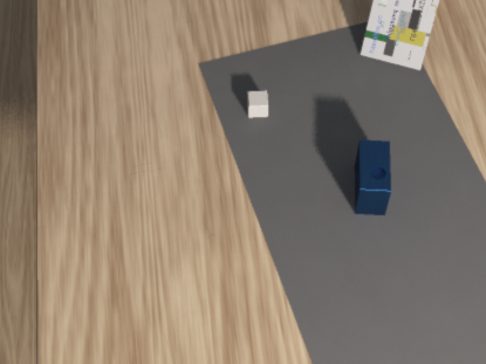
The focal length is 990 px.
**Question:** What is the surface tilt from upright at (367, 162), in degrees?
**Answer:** Approximately 89°

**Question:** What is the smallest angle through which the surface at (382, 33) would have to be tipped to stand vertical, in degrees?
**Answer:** Approximately 28°

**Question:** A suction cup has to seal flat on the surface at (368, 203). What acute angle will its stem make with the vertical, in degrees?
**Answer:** Approximately 90°

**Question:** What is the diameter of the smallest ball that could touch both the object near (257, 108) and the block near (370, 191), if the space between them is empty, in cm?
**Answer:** Approximately 13 cm

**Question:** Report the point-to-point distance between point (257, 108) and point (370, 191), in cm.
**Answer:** Approximately 19 cm

